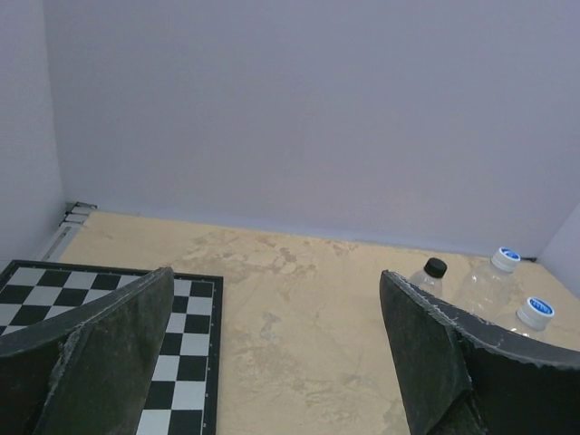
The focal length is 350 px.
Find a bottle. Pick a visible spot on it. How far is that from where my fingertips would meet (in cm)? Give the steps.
Where the fingertips would meet: pixel (276, 278), depth ≈ 14.8 cm
Bottle: pixel (488, 289), depth ≈ 49.6 cm
Ahead = object depth − fingertip depth = 49.6 − 14.8 = 34.8 cm
Right of the fingertips ≈ 28.0 cm
Down from the fingertips ≈ 7.3 cm
Straight-line distance = √(ahead² + right² + down²) = √(34.8² + 28.0² + 7.3²) = 45.3 cm
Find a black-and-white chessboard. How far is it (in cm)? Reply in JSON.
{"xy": [39, 290], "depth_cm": 49.2}
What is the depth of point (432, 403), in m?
0.09
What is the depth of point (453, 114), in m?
0.73
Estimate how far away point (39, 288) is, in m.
0.49
